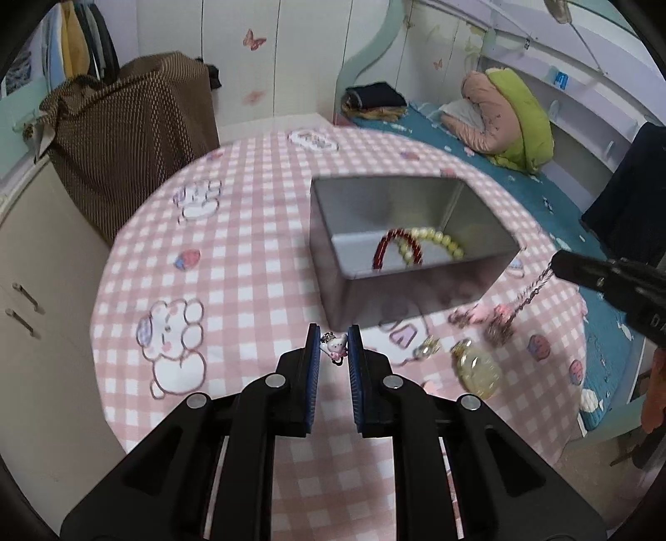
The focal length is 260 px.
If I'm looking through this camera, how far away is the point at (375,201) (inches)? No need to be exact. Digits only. 8
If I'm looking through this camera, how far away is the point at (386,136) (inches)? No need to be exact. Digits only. 16
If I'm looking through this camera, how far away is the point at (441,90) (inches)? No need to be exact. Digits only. 56
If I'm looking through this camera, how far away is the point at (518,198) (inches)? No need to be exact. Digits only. 36
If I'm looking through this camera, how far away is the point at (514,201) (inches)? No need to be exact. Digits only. 13
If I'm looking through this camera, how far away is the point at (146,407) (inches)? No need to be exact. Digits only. 5
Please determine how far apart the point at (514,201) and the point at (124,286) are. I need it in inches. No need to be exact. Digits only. 21
